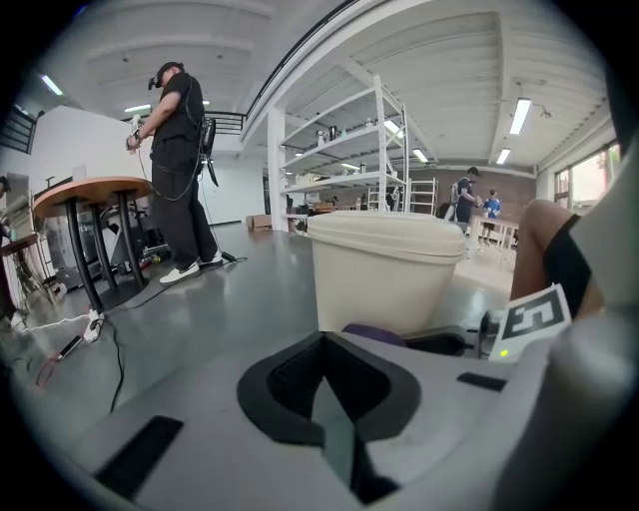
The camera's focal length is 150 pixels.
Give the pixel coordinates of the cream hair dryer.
I don't see any cream hair dryer in this image.
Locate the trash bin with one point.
column 384, row 274
